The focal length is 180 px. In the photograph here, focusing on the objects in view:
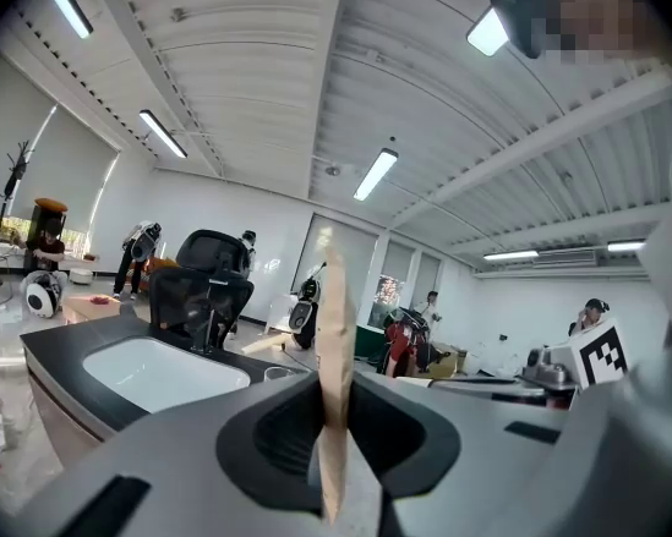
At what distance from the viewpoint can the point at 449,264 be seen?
4.430m

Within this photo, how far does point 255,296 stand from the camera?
11.265ft

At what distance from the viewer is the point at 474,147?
1.541 metres

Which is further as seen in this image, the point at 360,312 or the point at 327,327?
the point at 360,312

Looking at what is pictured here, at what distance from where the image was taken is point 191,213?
3.224 metres

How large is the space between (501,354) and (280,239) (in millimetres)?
5745

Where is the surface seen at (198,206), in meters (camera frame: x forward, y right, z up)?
(3.275, -2.846, 1.352)

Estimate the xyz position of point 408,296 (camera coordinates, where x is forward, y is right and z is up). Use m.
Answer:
(4.212, 1.730, -0.660)

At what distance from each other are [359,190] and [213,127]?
2.406 m

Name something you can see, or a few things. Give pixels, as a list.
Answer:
- cup (284, 373)

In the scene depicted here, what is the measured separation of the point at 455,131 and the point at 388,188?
1478 millimetres

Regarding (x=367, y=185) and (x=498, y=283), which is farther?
(x=498, y=283)

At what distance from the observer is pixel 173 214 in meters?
3.112

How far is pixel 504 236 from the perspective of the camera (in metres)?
2.805

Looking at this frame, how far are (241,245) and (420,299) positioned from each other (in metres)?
4.348

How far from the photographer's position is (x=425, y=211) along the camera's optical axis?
2.954m

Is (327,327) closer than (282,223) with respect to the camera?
Yes

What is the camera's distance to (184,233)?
3161 millimetres
